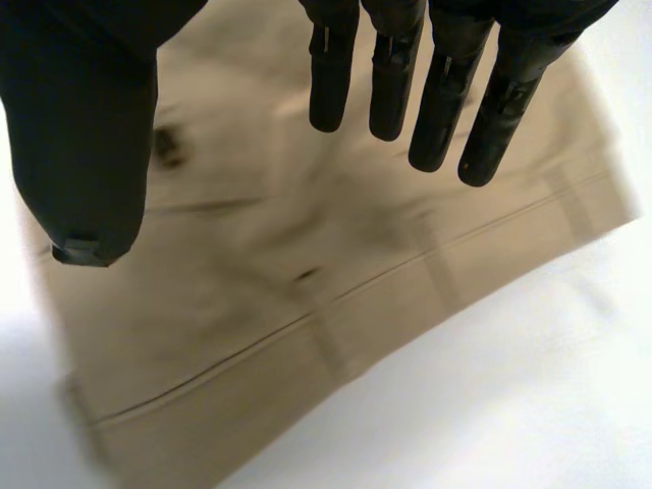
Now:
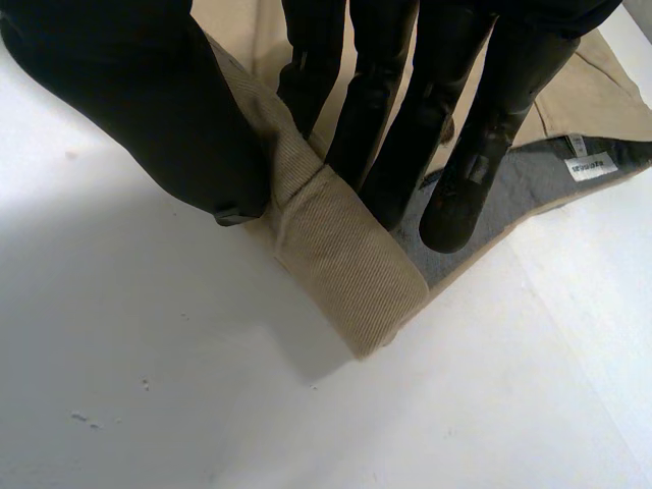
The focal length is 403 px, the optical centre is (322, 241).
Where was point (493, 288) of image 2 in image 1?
[558, 407]
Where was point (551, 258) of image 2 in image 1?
[620, 390]
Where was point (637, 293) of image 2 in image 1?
out of view
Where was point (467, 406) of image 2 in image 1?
out of view
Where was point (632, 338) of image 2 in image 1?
out of view
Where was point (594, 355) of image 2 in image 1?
out of view
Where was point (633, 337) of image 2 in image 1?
out of view
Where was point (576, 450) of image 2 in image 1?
out of view
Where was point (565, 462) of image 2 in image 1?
out of view
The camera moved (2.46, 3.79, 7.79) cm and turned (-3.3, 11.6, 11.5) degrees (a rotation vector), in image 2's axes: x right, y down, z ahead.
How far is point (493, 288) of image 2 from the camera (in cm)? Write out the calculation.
Match in image 1: (558, 407)
Lens distortion: small
With the camera's turn undone = (558, 407) rotated by (3.3, -11.6, -11.5) degrees = (478, 330)
Shift in y = 330 − 288 = 42 px
Pixels from centre = 330 − 241 = 89 px
Depth = (focal length × move down − pixels from centre × move ahead) / shift = (403 × 3.79 − 89 × 7.79) / 42 = (1527.37 − 693.31) / 42 = 834.06 / 42 = 19.9 cm
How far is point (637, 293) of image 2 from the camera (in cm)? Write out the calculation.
Match in image 1: out of view, so can't triangulate
Estimated depth ≈ 25.9 cm
